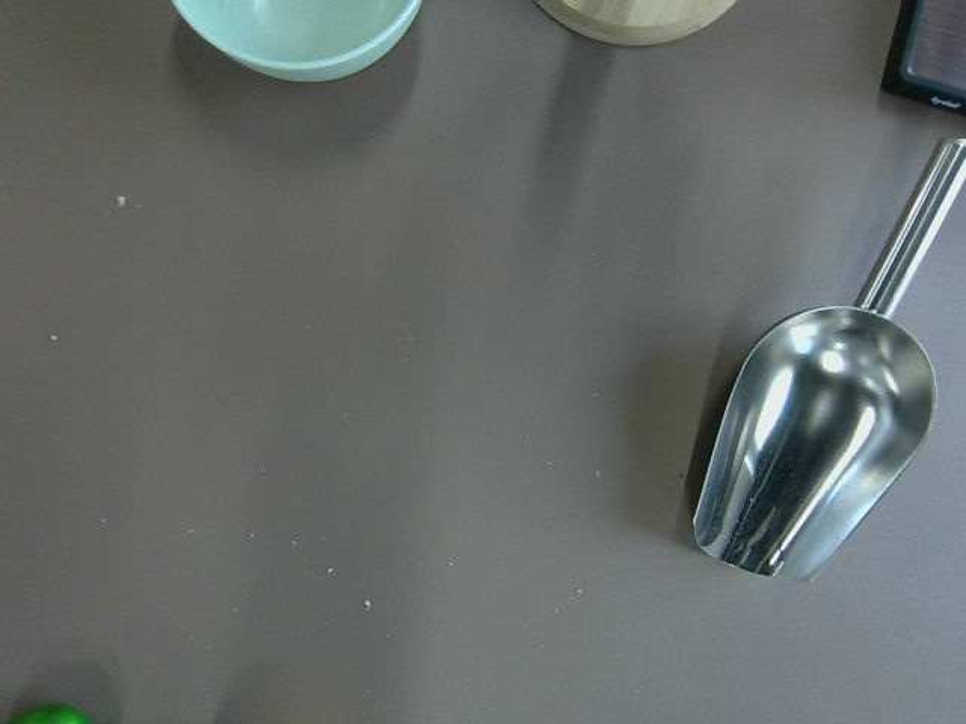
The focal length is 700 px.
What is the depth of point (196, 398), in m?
0.375
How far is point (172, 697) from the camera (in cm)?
36.8
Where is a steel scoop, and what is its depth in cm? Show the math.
Pixel: (830, 408)
Opposite edges: (797, 314), (930, 422)
Size in pixels = √((930 − 797)² + (422 − 314)²) = 171 px
True size ≈ 8.4 cm
Depth = focal length × true size / size in pixels = 700 × 8.4 / 171 = 34.4 cm
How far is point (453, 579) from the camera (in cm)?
37.3
